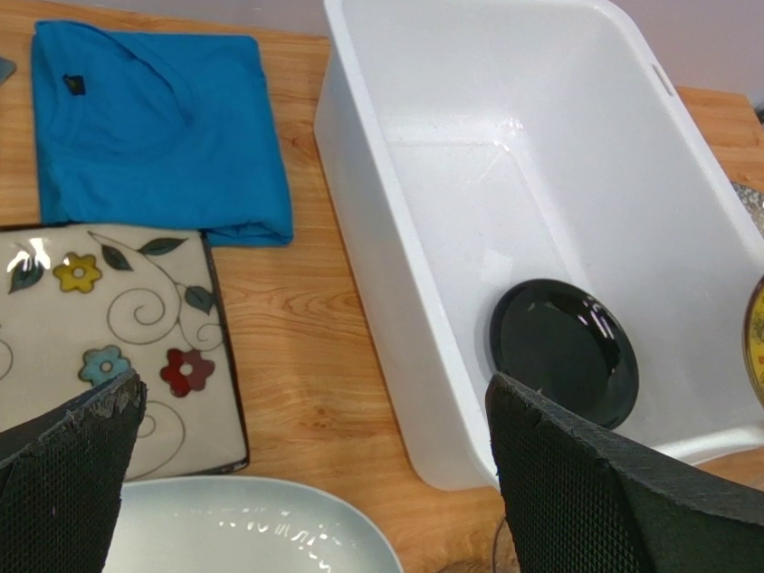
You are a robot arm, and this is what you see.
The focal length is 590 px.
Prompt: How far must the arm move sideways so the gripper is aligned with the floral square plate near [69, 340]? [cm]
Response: 18.4 cm to the left.

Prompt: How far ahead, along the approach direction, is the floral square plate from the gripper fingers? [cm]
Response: 18.0 cm along the approach axis.

